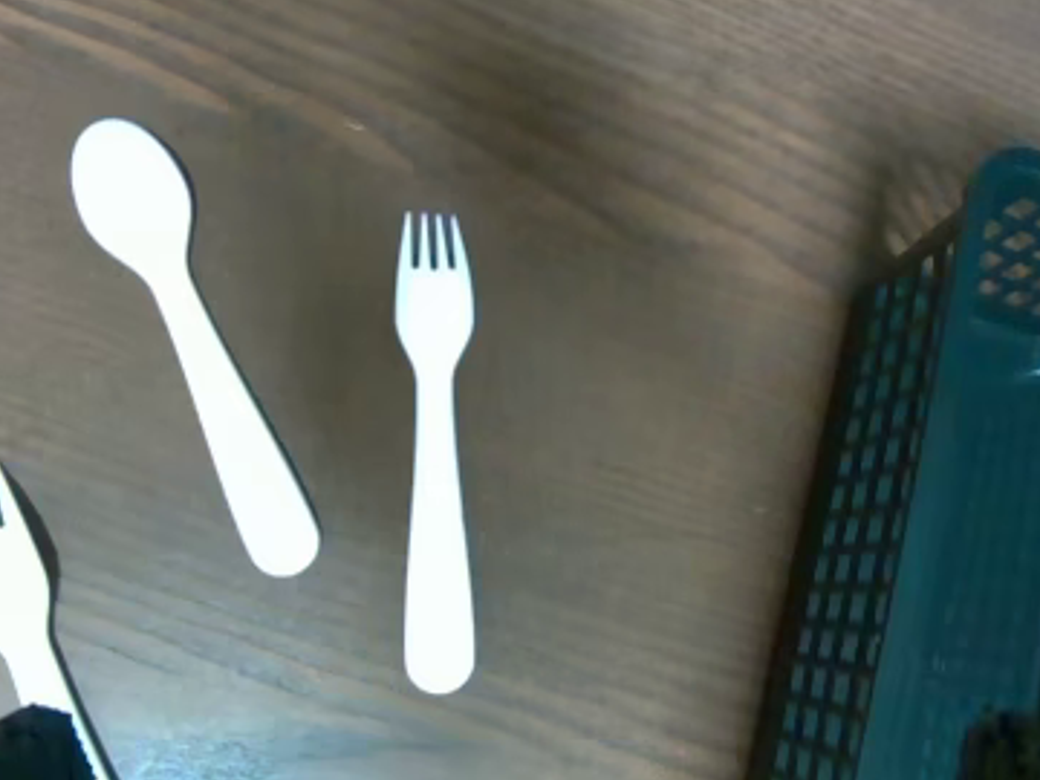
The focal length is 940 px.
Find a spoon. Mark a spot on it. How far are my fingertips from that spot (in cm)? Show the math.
Where the fingertips would meet: pixel (504, 761), depth ≈ 9.5 cm
Spoon: pixel (131, 183), depth ≈ 30.6 cm
Forward = object depth − fingertip depth = 30.6 − 9.5 = 21.1 cm
Right of the fingertips ≈ -12.4 cm
Down from the fingertips ≈ -11.4 cm
Total distance = √(forward² + right² + down²) = √(21.1² + (-12.4)² + (-11.4)²) = 27.0 cm
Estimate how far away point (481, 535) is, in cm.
31.2
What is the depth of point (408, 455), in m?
0.311
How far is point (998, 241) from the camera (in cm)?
30.2
